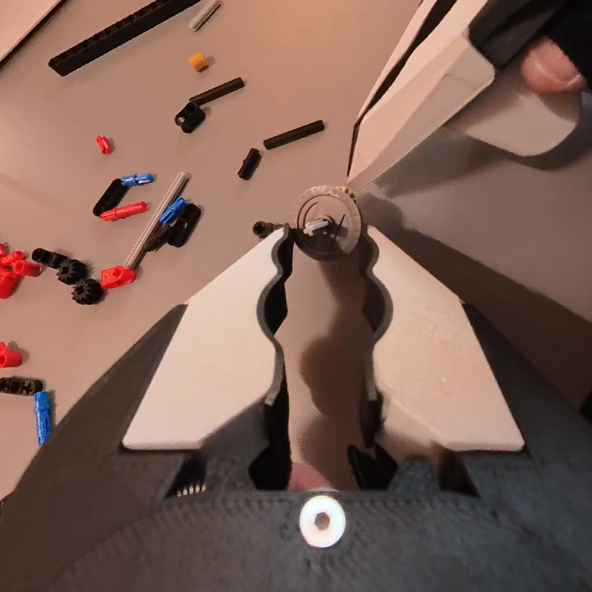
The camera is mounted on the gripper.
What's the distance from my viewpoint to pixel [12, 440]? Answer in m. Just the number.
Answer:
0.193
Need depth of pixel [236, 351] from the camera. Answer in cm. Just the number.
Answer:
8.3
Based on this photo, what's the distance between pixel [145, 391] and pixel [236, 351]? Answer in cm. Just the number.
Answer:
1.9
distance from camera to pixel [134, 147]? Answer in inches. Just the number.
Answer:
8.1
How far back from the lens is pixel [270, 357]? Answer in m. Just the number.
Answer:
0.081
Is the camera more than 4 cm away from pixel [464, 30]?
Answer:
Yes
